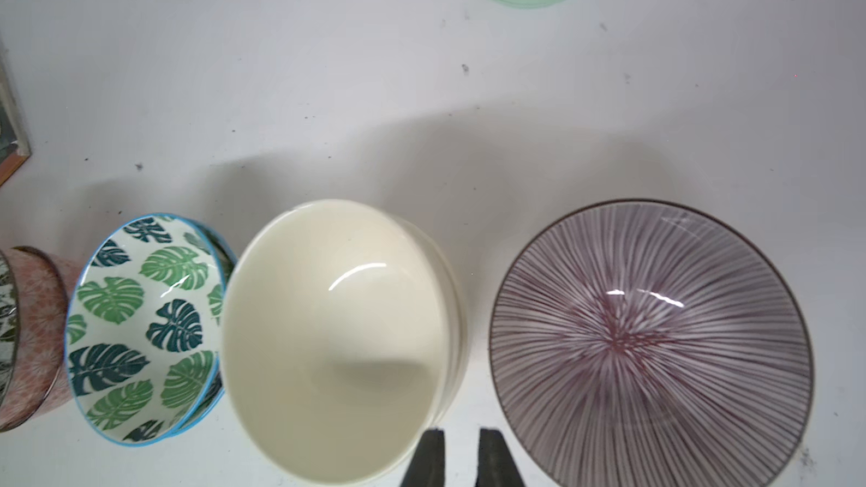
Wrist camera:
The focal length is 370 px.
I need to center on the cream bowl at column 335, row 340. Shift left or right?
The cream bowl at column 335, row 340? left.

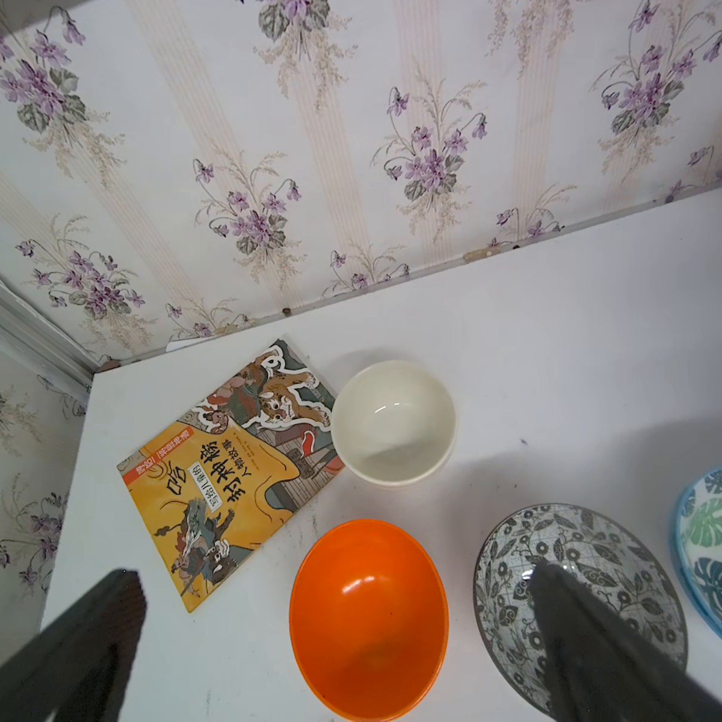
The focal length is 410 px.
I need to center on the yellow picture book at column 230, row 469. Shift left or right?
The yellow picture book at column 230, row 469? left.

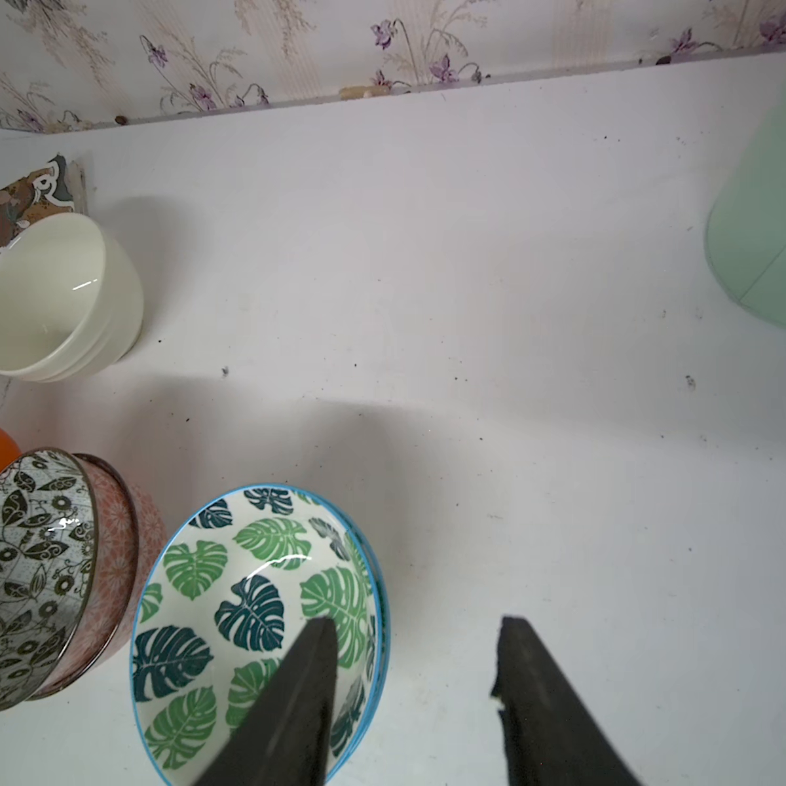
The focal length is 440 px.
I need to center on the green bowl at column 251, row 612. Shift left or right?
The green bowl at column 251, row 612? left.

